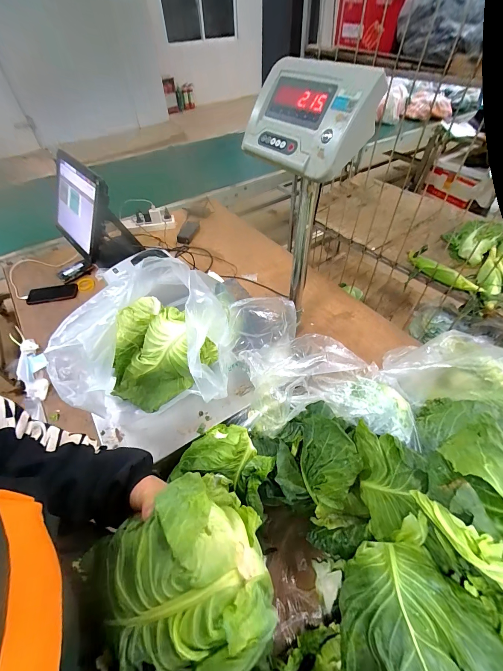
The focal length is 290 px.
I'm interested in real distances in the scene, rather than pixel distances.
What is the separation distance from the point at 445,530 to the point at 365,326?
0.63m

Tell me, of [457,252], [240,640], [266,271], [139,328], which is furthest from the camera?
[457,252]

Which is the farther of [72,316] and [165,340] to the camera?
[165,340]

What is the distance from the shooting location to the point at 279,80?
508 millimetres

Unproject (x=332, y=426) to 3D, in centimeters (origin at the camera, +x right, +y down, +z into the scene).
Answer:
(14.2, 15.8, 50.5)

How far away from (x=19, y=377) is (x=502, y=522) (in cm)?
116.7

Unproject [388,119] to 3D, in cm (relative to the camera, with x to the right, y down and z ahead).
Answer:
(98.3, -154.3, 207.6)

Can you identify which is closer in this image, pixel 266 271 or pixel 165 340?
pixel 165 340

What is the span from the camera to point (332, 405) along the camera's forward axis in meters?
0.49

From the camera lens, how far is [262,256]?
1104mm

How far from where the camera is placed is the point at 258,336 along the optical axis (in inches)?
21.95

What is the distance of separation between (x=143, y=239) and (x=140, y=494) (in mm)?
1112

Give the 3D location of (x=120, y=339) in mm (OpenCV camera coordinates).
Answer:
(-295, 8, 651)

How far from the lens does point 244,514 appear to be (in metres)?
0.34

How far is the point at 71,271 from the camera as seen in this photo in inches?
43.15

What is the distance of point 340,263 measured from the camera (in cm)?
196.8

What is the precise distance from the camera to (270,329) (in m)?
0.54

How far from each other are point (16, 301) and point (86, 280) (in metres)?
0.24

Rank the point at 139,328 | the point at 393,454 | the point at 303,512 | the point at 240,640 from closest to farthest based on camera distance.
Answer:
the point at 240,640, the point at 393,454, the point at 303,512, the point at 139,328

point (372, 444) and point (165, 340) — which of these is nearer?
point (372, 444)

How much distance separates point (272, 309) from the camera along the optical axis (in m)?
0.53

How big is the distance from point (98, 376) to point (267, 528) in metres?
0.45

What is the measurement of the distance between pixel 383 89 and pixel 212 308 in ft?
1.38
